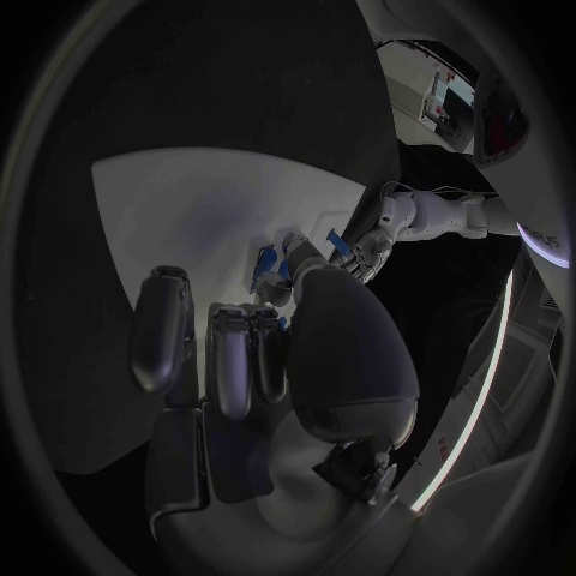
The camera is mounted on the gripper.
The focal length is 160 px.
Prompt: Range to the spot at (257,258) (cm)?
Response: Approx. 17.5 cm.

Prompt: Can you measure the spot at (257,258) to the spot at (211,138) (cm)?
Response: Approx. 11.2 cm.

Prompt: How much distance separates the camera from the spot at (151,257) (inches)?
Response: Approx. 3.3 in.

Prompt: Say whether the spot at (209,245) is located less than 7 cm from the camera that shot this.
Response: Nope.

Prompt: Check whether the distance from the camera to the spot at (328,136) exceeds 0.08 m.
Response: Yep.

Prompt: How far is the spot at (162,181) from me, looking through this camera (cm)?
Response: Approx. 6.6 cm.

